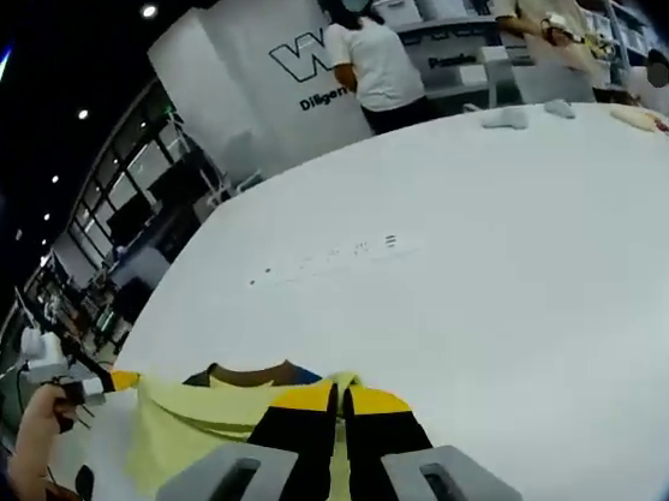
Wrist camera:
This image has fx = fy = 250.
Depth comparison of the white table at pixel <478, 231> and the yellow garment at pixel <196, 429>: the farther is the white table.
The distance from the camera to the collar at pixel <252, 376> is 0.24 meters.
From where the picture was taken, the spot at <245, 167> is about 2.09 meters away.
From where the picture was taken, the spot at <175, 90> is about 1.74 meters away.
Measured from the camera, the spot at <232, 127> is 1.98 meters away.
